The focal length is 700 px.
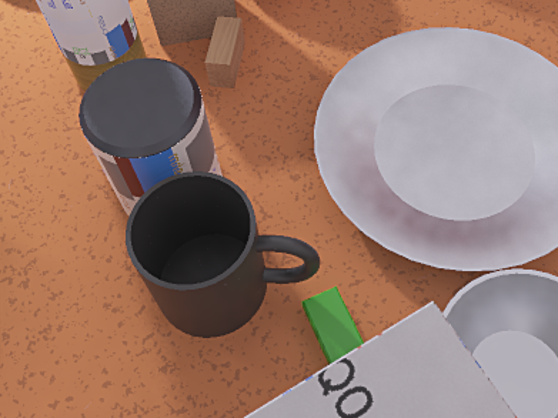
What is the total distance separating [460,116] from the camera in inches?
20.86

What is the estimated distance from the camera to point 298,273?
450mm

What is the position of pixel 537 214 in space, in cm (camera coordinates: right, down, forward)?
(17.9, 0.4, 48.1)

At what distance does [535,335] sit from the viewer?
450 mm

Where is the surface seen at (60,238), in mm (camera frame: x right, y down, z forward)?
(-153, 20, 508)

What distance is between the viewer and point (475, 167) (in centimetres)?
50.9

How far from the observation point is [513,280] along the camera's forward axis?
0.435 meters

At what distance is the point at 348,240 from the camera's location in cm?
49.4

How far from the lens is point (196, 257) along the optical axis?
49.1 centimetres

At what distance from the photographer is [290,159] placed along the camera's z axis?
0.526m
